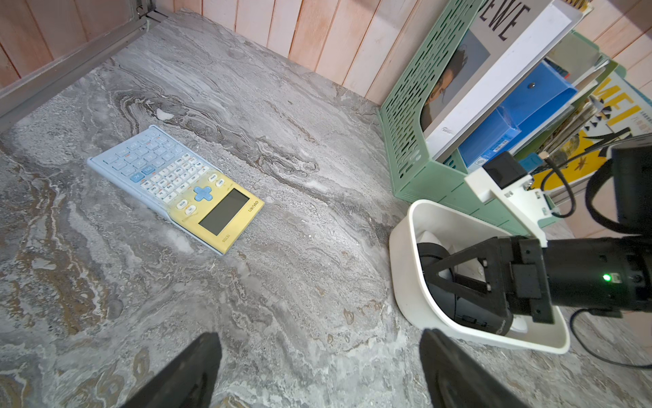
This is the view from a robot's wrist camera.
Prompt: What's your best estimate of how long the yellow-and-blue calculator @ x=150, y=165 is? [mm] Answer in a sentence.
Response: The longest side of the yellow-and-blue calculator @ x=150, y=165 is approximately 159 mm.

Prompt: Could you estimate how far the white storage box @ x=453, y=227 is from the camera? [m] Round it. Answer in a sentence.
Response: The white storage box @ x=453, y=227 sits 0.36 m from the camera.

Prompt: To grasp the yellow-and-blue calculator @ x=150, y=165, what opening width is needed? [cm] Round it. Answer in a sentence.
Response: The real-world width of the yellow-and-blue calculator @ x=150, y=165 is close to 8 cm.

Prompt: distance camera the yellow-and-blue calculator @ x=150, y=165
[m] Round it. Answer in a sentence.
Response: Along the camera's viewing axis, the yellow-and-blue calculator @ x=150, y=165 is 0.25 m out.

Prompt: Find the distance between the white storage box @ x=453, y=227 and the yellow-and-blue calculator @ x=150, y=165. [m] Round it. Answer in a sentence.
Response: From the white storage box @ x=453, y=227 to the yellow-and-blue calculator @ x=150, y=165 it is 0.41 m.

